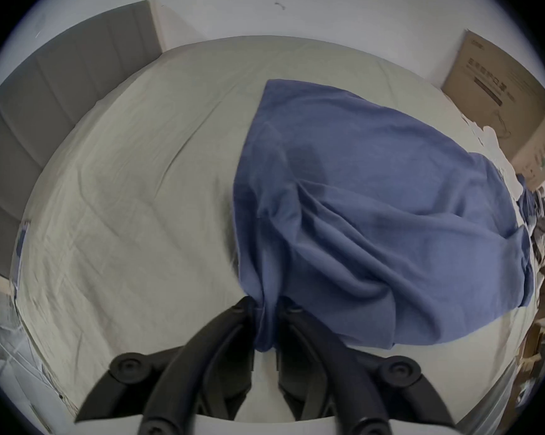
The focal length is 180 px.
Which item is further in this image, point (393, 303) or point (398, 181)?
point (398, 181)

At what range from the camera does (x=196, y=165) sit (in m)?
0.158

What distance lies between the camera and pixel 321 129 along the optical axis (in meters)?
0.184

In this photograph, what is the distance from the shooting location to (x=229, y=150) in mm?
167

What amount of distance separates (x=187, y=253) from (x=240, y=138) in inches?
5.00

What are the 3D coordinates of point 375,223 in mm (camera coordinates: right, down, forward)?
(89, 5, 138)

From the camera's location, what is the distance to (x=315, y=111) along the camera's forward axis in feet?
0.643

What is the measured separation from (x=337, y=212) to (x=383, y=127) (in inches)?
6.00

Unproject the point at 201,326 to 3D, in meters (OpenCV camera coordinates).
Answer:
(-0.048, 0.074, 0.100)

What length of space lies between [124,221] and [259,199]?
0.130 meters

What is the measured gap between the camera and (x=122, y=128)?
0.650ft

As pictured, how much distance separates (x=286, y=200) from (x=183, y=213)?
85 mm

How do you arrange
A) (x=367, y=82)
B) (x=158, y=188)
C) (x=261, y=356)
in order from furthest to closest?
(x=367, y=82) > (x=158, y=188) > (x=261, y=356)

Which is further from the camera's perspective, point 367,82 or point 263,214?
point 367,82

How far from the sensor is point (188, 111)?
203 millimetres

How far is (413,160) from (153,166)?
11.93 inches

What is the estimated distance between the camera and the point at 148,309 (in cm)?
10.1

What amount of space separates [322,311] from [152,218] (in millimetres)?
159

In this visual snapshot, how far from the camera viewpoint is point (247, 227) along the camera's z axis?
5.24 inches

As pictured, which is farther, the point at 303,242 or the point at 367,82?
the point at 367,82

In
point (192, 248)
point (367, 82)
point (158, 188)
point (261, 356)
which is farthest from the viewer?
point (367, 82)

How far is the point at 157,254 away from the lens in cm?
12.0

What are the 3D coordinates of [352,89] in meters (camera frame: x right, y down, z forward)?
(0.145, -0.233, 0.249)
